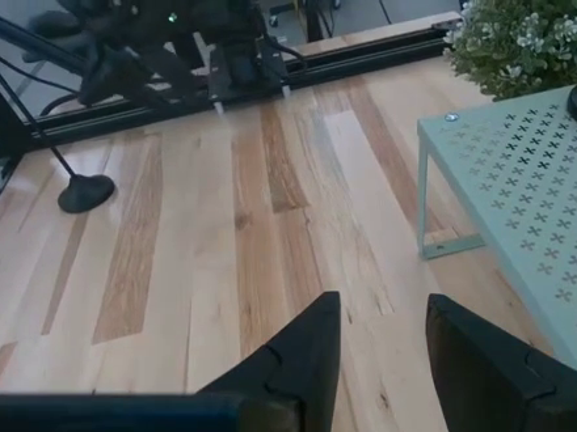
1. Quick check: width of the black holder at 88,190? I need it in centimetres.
6.3 centimetres.
